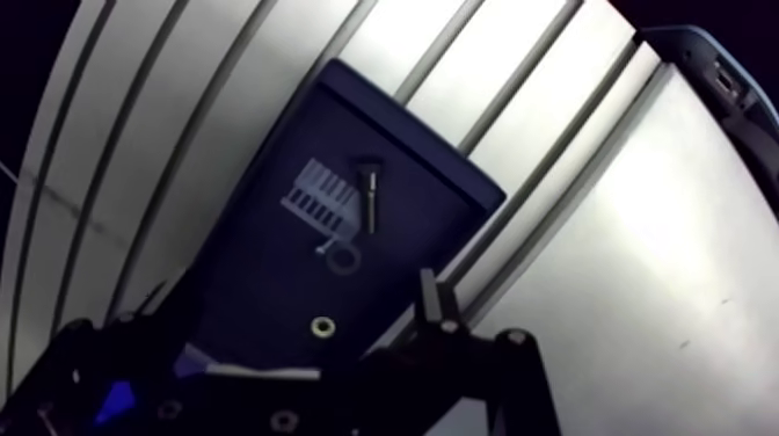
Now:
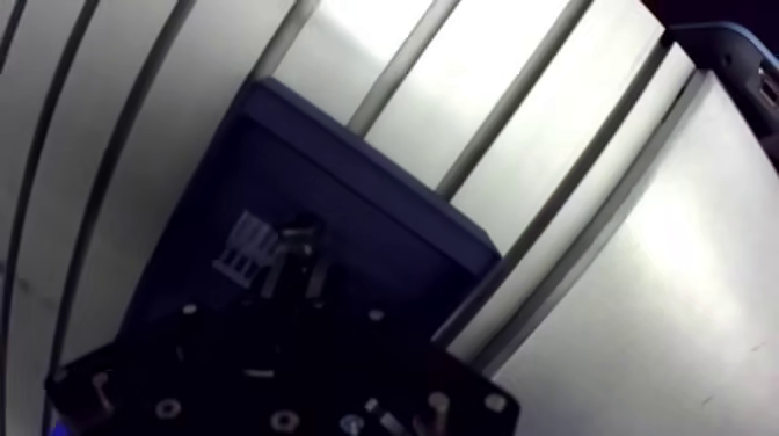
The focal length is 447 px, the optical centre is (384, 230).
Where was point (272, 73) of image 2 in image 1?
[338, 55]
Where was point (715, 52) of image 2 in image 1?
[678, 49]
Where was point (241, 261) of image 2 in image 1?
[305, 199]
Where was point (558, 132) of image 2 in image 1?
[550, 108]
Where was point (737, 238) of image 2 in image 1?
[700, 199]
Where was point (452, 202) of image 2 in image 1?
[470, 157]
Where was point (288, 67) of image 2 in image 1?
[349, 52]
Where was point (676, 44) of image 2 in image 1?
[645, 43]
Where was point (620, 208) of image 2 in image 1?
[599, 167]
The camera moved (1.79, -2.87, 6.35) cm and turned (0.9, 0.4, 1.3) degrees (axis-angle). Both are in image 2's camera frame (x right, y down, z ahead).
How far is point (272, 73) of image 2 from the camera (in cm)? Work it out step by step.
Same point in image 1: (338, 55)
Lens distortion: too large to triangulate
Estimated depth ≈ 18.6 cm
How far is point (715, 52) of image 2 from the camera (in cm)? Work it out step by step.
Same point in image 1: (678, 49)
Lens distortion: too large to triangulate
Estimated depth ≈ 17.6 cm
